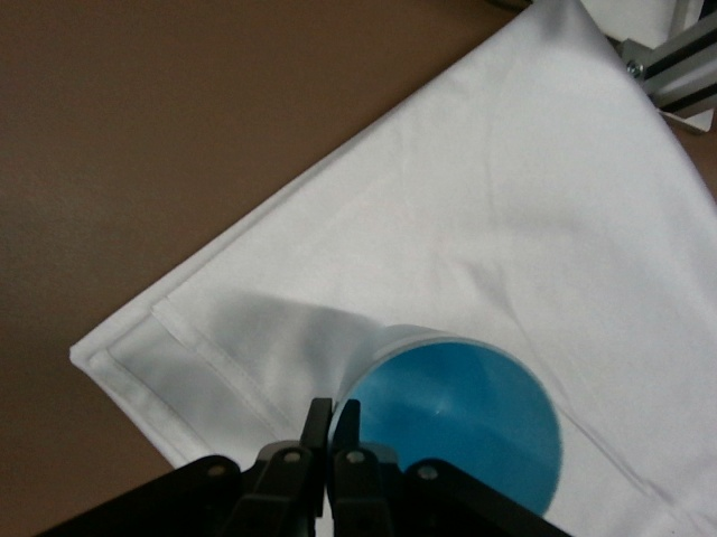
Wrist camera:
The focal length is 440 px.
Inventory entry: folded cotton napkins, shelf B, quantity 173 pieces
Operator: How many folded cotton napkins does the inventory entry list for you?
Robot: 173 pieces
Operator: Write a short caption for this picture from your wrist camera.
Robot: A black gripper holds the rim of a cup with a blue inside, over a white cloth on a brown surface.
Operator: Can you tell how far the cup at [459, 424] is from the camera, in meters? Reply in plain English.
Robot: Roughly 0.200 m.
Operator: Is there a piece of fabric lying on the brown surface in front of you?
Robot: Yes, a piece of fabric is lying on it.
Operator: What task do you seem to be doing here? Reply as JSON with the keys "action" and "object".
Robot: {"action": "grasping by the rim, to pick up or put down", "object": "cup"}
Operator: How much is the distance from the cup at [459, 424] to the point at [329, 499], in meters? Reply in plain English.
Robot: About 0.103 m.
